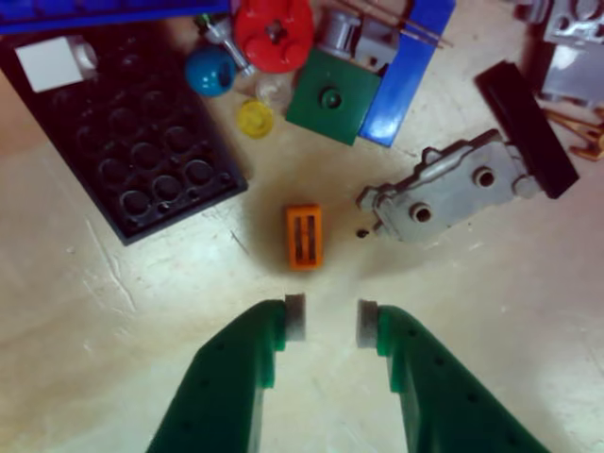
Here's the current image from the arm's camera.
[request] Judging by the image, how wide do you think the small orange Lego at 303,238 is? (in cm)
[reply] 1.2 cm
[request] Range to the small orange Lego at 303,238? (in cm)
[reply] 11.2 cm
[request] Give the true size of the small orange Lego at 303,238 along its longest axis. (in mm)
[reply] 23 mm
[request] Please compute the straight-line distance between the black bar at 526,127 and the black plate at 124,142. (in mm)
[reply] 122 mm
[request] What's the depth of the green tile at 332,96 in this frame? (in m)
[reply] 0.098 m
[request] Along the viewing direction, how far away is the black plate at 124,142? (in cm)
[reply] 10.4 cm
